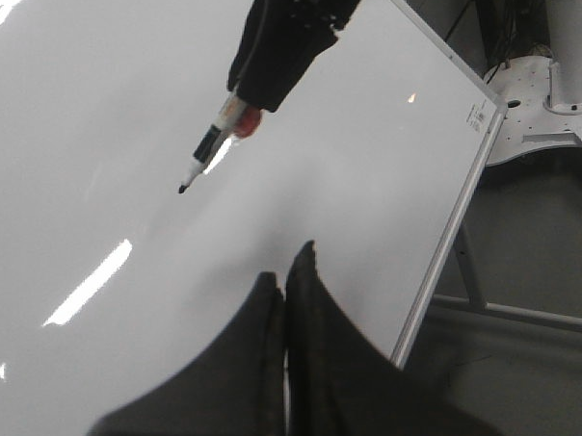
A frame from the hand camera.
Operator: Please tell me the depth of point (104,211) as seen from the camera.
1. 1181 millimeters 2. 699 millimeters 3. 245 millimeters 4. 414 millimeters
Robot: 4.
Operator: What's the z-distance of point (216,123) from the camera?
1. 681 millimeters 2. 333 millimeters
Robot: 2.
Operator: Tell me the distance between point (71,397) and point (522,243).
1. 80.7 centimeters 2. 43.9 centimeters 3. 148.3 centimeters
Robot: 3.
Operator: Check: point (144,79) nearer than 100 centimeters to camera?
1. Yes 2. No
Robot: 1.
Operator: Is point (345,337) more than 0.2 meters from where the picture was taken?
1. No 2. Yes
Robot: 1.
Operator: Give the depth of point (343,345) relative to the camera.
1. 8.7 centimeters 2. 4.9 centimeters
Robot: 1.
